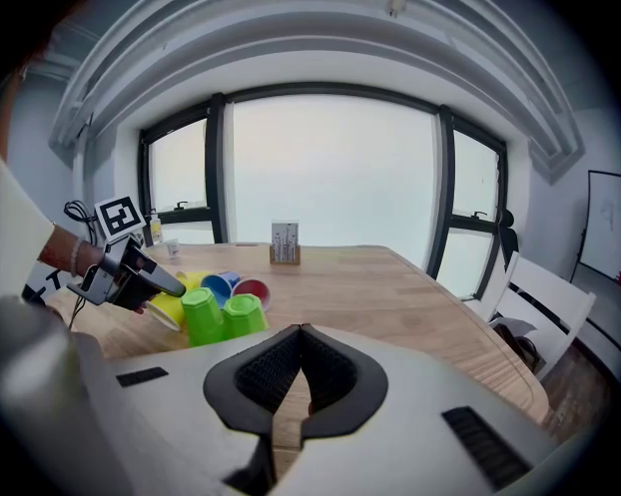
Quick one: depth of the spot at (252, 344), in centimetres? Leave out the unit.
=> 7.4
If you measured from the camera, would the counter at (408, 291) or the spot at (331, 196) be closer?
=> counter at (408, 291)
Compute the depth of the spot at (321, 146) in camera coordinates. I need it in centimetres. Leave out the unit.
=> 88.6
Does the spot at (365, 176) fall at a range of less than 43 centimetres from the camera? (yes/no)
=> No
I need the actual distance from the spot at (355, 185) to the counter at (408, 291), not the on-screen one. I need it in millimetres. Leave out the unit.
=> 823
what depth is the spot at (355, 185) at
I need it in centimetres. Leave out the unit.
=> 95.7
